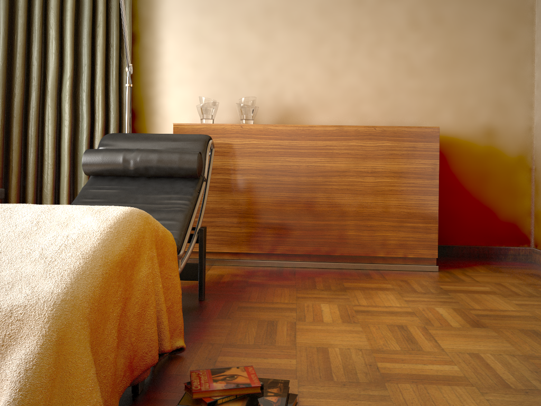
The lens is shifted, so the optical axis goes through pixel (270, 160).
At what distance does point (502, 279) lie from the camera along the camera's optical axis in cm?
272

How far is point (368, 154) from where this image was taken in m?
2.91

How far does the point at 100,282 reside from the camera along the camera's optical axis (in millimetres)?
1019

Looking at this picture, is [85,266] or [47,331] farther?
[85,266]

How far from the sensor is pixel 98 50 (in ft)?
10.1

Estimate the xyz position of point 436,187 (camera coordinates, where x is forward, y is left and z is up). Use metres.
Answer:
(2.89, -1.02, -0.16)

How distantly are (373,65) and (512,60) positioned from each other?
3.19 ft

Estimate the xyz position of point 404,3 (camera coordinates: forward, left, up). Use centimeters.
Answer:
(334, -96, 112)

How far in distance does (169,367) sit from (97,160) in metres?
1.11

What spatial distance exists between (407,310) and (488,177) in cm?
162

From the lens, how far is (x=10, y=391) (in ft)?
2.61

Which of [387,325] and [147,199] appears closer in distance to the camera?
[387,325]

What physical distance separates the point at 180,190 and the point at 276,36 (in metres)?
1.65

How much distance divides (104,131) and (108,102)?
0.20 m

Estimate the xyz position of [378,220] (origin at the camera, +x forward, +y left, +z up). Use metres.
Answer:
(2.90, -0.67, -0.37)

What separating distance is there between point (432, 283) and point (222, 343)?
141 centimetres

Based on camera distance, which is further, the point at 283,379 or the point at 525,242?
the point at 525,242

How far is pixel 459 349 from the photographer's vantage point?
1.65 m

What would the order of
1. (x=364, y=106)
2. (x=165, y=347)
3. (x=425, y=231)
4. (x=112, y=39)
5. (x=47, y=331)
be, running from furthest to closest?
(x=364, y=106) → (x=112, y=39) → (x=425, y=231) → (x=165, y=347) → (x=47, y=331)

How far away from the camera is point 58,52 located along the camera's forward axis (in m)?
2.94

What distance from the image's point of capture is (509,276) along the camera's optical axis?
2789 mm

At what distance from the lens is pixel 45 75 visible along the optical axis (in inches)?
115

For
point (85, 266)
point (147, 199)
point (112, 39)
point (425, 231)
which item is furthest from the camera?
point (112, 39)
